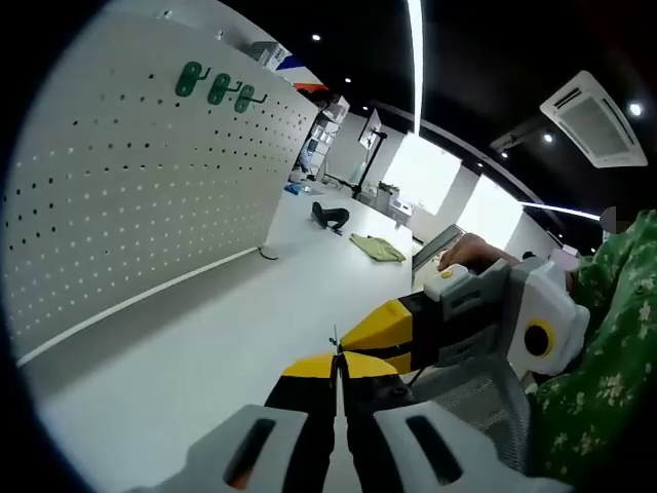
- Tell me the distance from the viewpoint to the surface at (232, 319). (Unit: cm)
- About 30.7 centimetres
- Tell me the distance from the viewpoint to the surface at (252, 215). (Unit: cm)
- About 43.2 centimetres
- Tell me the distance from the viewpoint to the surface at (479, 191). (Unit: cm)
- About 473.1 centimetres
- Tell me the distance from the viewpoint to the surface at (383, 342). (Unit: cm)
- About 12.4 centimetres
